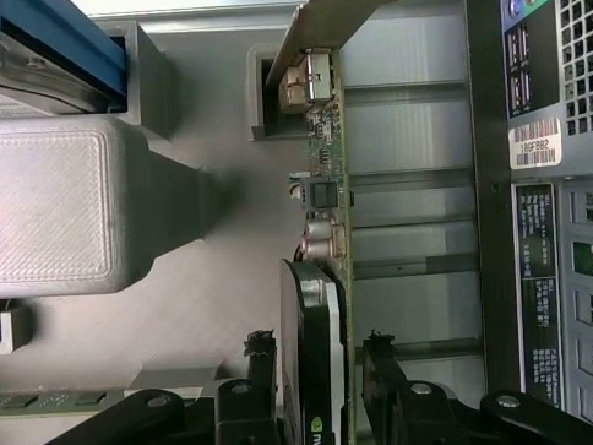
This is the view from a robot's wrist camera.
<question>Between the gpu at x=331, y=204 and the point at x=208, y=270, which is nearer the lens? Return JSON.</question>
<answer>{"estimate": "gpu at x=331, y=204"}</answer>
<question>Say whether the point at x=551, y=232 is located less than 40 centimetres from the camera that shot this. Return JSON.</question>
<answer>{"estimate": true}</answer>
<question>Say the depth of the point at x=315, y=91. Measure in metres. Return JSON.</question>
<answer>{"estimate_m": 0.135}</answer>
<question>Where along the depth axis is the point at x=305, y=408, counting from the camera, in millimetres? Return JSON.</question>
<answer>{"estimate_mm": 144}</answer>
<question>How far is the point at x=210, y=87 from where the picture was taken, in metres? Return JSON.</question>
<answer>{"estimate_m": 0.213}</answer>
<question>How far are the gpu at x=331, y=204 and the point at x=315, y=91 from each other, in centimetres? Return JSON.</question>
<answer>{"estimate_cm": 3.3}</answer>
